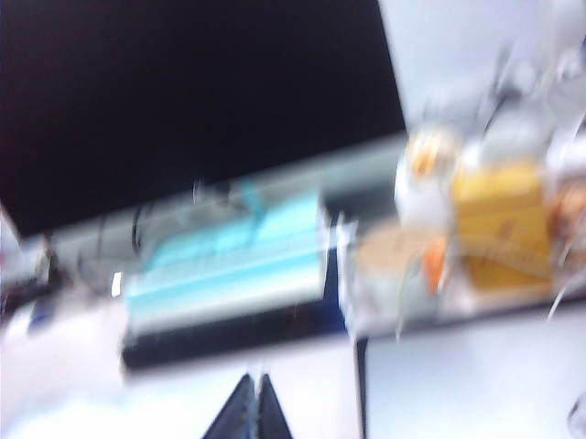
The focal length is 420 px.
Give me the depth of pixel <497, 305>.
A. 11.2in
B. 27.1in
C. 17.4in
C.
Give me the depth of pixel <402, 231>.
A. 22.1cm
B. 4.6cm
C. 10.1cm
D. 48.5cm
D.
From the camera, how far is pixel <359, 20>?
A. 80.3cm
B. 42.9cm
B.
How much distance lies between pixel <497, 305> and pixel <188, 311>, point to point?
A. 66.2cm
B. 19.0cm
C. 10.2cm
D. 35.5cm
D.
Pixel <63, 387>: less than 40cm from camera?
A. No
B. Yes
A.
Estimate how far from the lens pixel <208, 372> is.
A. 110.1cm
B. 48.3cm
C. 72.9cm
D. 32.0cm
B.
